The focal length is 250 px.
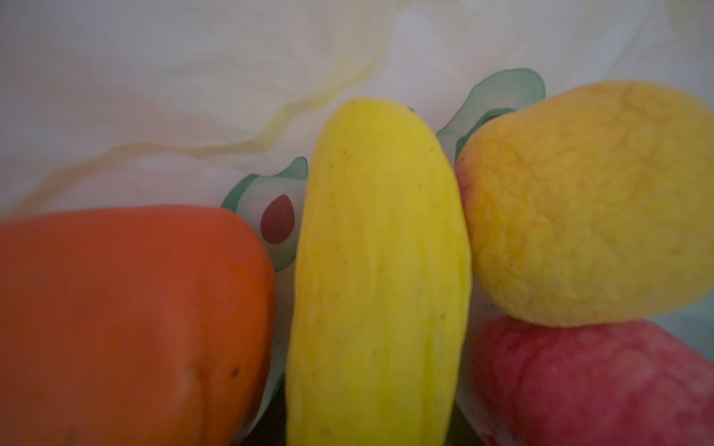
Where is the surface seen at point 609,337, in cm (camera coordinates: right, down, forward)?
(6.5, 3.1, 6.6)

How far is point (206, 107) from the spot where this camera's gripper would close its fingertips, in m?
0.116

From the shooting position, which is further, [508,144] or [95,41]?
[95,41]

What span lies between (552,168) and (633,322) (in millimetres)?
46

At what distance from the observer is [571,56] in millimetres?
149

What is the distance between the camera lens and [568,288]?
0.060 metres

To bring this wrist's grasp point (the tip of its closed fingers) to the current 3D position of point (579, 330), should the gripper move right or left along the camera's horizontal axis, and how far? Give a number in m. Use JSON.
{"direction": "right", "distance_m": 0.062}

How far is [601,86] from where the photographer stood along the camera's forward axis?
0.208 feet

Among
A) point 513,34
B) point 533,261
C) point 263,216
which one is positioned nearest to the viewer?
point 533,261

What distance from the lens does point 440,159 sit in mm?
68

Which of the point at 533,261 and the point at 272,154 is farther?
the point at 272,154

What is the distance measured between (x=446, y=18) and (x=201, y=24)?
12.4 centimetres

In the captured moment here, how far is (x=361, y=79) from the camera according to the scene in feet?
0.405

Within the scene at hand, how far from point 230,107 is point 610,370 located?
0.152 m

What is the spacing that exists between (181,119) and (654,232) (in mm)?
154

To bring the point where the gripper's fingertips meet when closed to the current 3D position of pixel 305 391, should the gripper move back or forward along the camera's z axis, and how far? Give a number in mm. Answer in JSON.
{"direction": "back", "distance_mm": 39}

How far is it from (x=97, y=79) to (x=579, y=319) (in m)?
0.188

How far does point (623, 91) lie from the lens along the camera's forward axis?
59 millimetres

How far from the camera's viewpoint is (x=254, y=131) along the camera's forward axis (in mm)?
111

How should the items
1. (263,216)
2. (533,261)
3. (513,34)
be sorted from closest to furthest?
1. (533,261)
2. (263,216)
3. (513,34)

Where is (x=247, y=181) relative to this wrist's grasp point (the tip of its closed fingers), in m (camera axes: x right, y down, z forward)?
(-0.047, -0.063, 0.012)

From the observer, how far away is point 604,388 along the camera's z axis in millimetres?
61

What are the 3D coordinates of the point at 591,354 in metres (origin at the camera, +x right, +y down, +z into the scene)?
(0.060, 0.035, 0.065)

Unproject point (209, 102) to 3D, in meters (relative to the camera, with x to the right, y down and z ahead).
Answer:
(-0.067, -0.045, 0.110)

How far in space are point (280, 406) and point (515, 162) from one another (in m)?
0.091

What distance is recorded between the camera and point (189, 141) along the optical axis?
106 mm

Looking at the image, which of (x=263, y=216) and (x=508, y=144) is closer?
(x=508, y=144)
